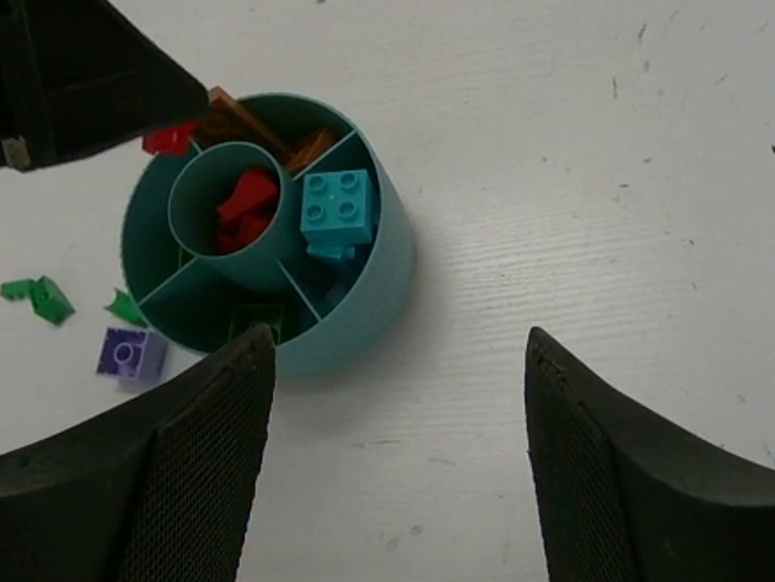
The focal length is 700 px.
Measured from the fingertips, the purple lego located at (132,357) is 341 millimetres away.
